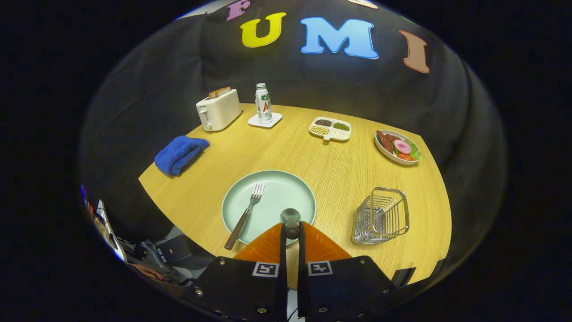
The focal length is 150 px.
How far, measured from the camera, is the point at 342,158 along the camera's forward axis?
418mm

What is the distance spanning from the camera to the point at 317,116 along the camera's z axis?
63.9 cm

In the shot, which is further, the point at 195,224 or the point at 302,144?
the point at 302,144

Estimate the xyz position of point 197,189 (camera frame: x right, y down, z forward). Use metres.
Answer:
(-0.261, 0.072, 0.353)

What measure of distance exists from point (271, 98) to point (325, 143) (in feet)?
1.69

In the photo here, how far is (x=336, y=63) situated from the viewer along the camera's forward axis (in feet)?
1.53

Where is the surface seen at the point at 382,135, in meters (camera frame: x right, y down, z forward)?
(0.342, -0.132, 0.450)

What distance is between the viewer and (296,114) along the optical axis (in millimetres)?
658

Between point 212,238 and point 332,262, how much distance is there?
0.29 metres

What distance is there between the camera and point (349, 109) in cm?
62.7

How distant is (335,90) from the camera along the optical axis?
0.58m

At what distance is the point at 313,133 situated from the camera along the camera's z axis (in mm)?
500

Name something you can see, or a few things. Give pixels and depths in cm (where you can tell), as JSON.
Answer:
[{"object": "spoon", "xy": [291, 219]}, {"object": "wire cutlery holder", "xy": [382, 215]}, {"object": "pale green plate", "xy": [286, 188], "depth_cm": 34.2}, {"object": "fork", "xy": [246, 214], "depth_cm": 27.2}, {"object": "wooden table", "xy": [312, 152], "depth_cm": 44.6}]

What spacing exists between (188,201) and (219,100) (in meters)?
0.46

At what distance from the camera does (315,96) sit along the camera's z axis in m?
0.65

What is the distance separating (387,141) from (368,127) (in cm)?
15.4

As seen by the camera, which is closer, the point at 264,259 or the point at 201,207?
the point at 264,259

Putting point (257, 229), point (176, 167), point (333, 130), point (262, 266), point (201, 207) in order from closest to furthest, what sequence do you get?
1. point (262, 266)
2. point (257, 229)
3. point (201, 207)
4. point (176, 167)
5. point (333, 130)
